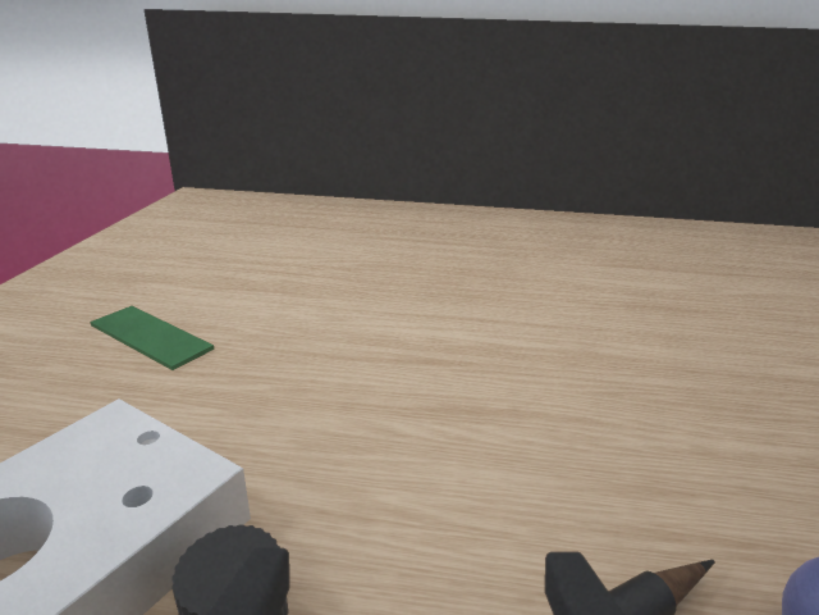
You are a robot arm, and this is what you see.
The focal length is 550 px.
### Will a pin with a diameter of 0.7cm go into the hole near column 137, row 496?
Yes.

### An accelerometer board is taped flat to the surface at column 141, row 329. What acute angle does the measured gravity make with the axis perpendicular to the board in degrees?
0 deg.

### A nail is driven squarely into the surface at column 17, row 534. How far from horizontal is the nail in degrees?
0 deg.

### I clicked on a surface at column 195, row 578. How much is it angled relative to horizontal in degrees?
0 deg.

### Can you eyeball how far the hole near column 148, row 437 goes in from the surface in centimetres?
0.4cm.

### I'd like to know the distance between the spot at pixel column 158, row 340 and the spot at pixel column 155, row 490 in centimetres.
16.8cm.

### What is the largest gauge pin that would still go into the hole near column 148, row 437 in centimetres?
0.9cm.

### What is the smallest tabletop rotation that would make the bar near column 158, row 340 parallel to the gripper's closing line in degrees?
33 deg.

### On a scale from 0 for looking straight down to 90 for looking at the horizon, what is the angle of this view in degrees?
63 deg.

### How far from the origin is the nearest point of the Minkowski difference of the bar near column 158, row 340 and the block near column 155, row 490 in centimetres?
6.6cm.

